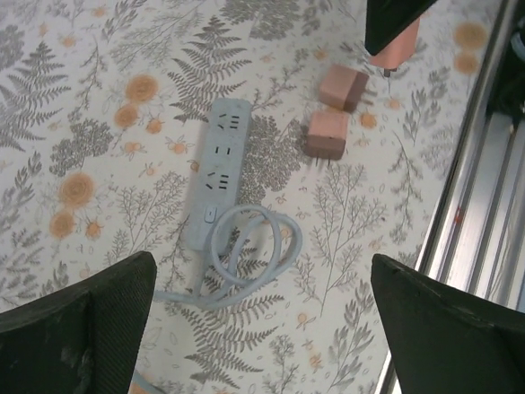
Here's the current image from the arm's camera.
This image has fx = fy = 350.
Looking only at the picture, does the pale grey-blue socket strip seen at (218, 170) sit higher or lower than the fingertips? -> higher
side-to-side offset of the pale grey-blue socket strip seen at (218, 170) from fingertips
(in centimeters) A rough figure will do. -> 5 centimeters to the left
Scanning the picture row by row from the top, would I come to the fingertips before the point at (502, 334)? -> yes
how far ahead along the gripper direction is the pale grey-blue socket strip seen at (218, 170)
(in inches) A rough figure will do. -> 8 inches
